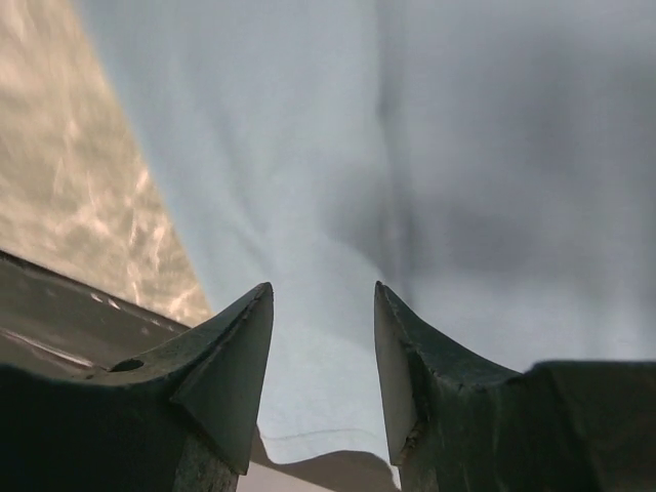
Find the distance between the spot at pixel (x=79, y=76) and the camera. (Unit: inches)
about 6.5in

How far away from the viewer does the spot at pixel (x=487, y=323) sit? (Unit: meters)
about 0.205m

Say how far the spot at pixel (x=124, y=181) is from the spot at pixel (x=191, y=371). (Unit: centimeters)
about 15.1cm

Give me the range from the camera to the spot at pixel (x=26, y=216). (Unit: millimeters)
about 215mm

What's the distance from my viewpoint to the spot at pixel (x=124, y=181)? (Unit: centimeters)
about 19.2cm

